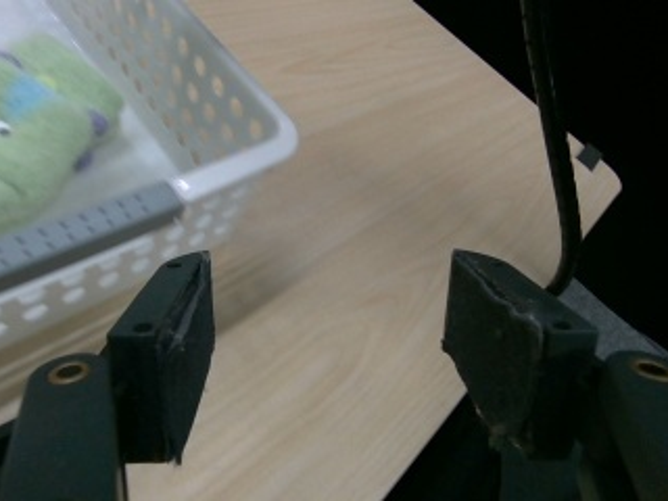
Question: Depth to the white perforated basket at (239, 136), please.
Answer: 0.211 metres

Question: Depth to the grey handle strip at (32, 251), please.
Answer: 0.117 metres

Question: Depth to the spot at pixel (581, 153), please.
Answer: 0.476 metres

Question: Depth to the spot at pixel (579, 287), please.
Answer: 1.270 metres

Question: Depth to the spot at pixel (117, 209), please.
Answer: 0.135 metres

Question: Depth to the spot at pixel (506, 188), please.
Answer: 0.390 metres

